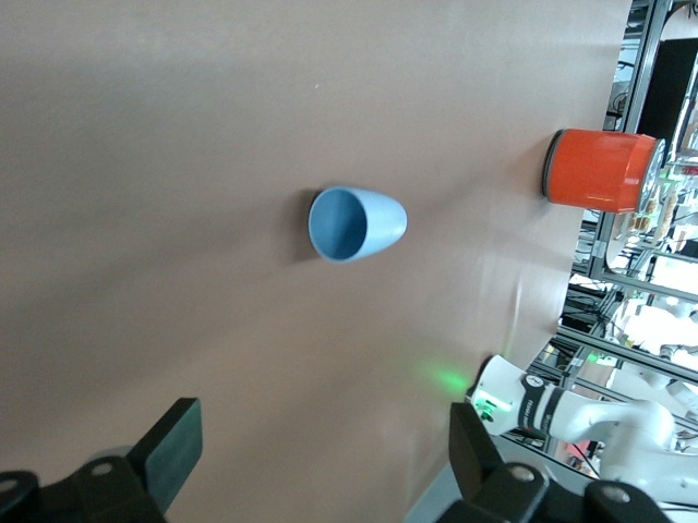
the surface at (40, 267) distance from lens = 282 mm
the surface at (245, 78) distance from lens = 359 mm
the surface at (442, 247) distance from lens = 701 mm
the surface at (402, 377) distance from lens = 715 mm
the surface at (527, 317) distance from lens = 1199 mm
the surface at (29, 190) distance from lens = 267 mm
